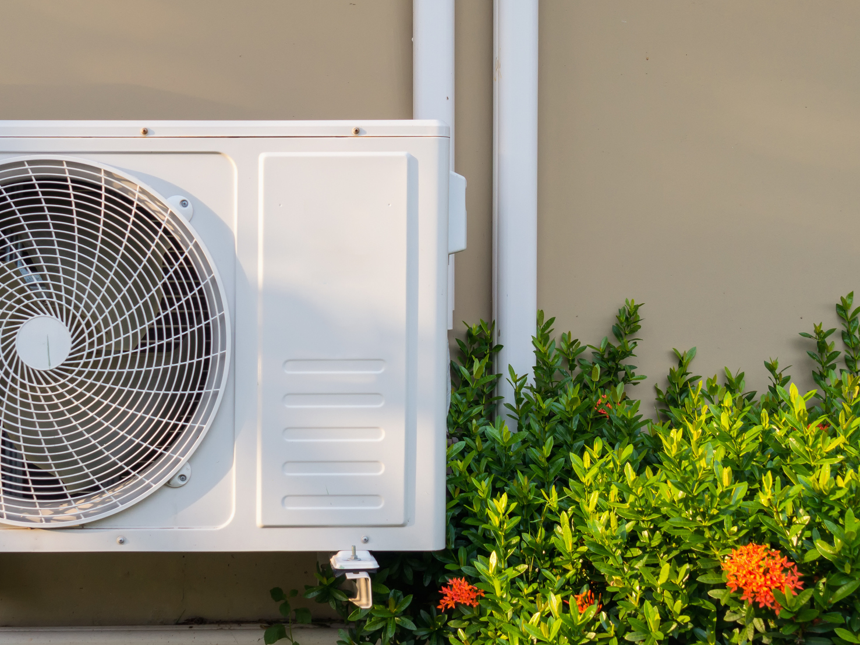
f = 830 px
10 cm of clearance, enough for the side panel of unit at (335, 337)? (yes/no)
no

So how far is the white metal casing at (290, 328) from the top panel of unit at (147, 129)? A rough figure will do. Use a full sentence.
In the real scene, the white metal casing at (290, 328) and the top panel of unit at (147, 129) are separated by 32 cm, point to point.

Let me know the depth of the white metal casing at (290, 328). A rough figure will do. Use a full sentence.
In camera coordinates, the white metal casing at (290, 328) has a depth of 108 cm.

